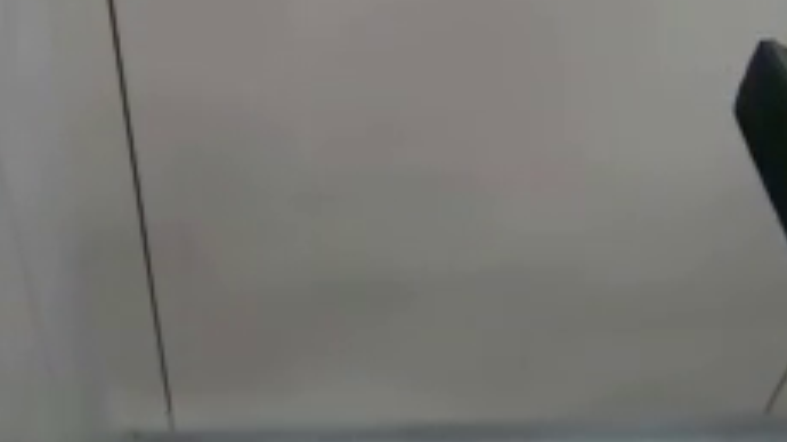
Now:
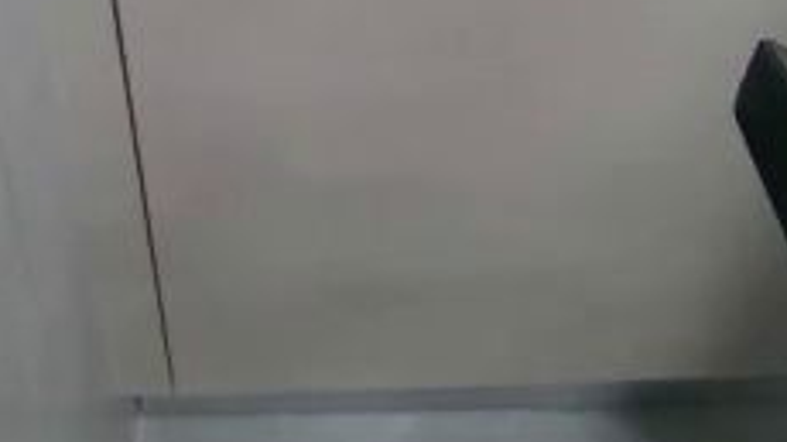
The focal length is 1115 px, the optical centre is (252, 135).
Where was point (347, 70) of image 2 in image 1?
[338, 133]
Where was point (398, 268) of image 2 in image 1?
[388, 314]
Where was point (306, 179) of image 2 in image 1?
[299, 232]
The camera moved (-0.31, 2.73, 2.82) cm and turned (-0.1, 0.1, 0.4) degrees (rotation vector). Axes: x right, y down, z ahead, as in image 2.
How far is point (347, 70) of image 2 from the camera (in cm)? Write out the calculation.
Match in image 1: (338, 133)
Lens distortion: small
Without the rotation = (338, 133) rotated by (0.1, -0.1, -0.4) degrees = (336, 130)
Disparity in y = 130 - 70 = 60 px
Pixels from centre = 130 - 135 = -5 px
Depth = (focal length * move down - pixels from centre * move ahead) / disparity = (1115 * 2.73 - (-5) * 2.82) / 60 = (3043.95 - (-14.1)) / 60 = 3058.05 / 60 = 51.0 cm
